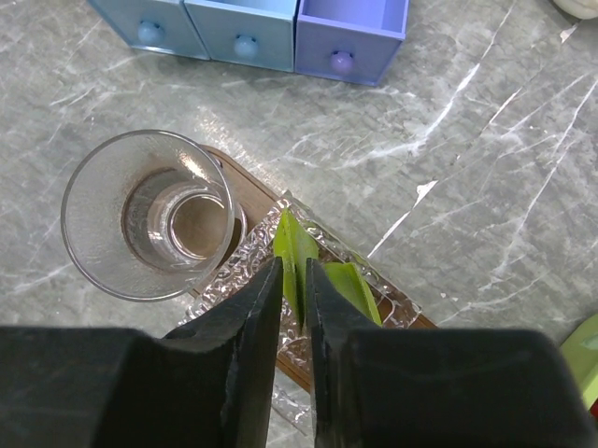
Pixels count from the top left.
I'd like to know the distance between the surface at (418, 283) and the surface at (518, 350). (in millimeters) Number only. 291
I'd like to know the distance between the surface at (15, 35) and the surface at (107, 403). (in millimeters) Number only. 415
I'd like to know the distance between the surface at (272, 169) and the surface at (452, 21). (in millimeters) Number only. 211
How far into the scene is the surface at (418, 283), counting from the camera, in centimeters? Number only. 31.0
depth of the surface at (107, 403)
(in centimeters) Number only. 3.0
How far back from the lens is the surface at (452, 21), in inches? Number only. 12.9
